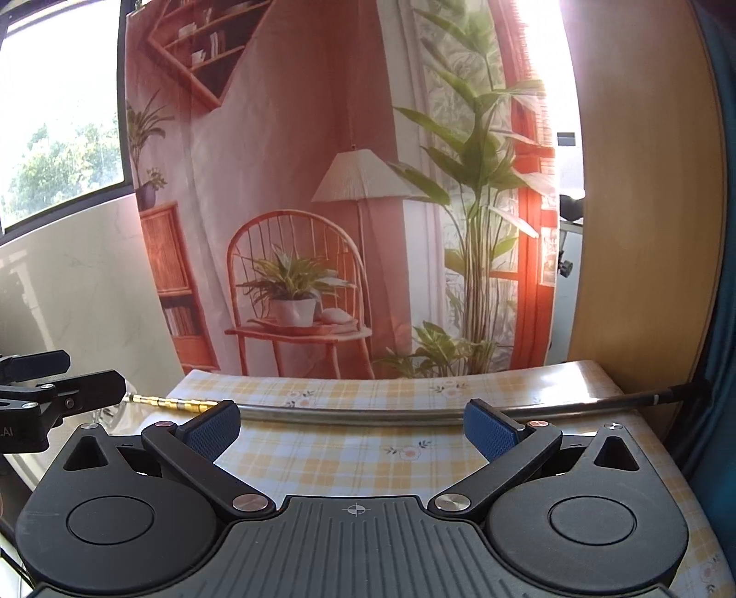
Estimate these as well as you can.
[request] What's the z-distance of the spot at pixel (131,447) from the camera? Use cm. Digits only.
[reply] 7.4
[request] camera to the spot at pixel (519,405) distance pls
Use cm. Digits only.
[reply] 52.8
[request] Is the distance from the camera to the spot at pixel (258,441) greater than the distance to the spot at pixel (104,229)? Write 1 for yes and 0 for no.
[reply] 0
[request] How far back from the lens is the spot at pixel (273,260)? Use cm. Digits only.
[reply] 91.6
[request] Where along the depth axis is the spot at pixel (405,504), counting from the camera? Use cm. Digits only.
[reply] 5.8
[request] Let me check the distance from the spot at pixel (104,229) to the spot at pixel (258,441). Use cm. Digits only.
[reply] 113.0
